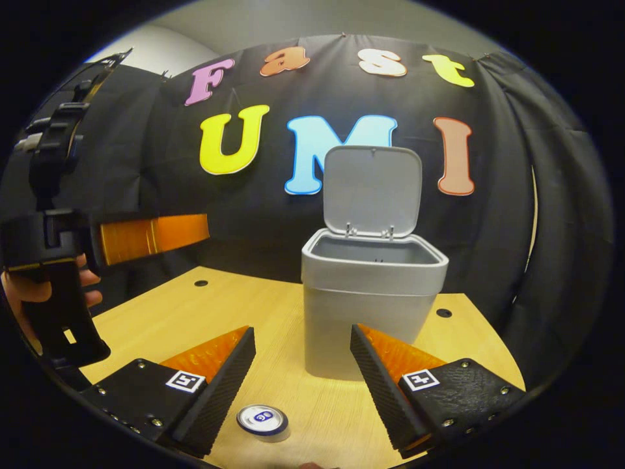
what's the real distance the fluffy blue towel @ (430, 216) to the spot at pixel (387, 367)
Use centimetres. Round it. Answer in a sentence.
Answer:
This photo doesn't show any fluffy blue towel.
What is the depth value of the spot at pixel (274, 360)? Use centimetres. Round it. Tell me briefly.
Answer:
Close to 34 cm.
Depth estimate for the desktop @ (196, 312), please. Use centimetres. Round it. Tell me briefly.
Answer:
Roughly 47 cm from the viewpoint.
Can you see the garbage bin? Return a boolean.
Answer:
true
